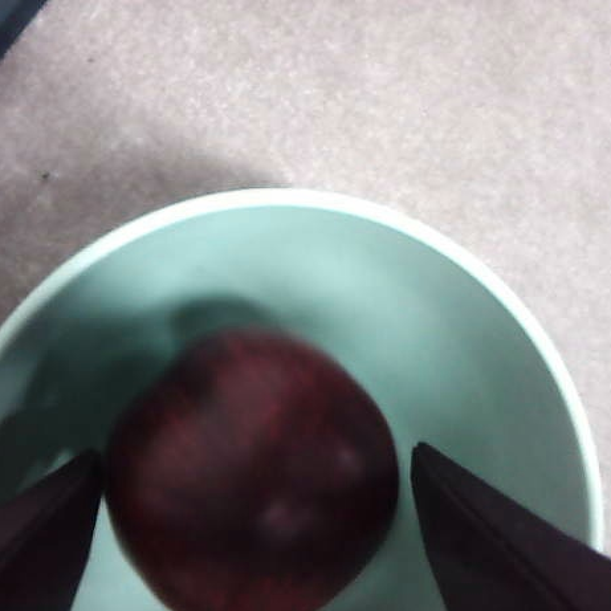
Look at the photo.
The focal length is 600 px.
- Estimate depth: the plum @ (257, 484).
(A) 15 cm
(B) 10 cm
(C) 37 cm
(D) 24 cm
- (B) 10 cm
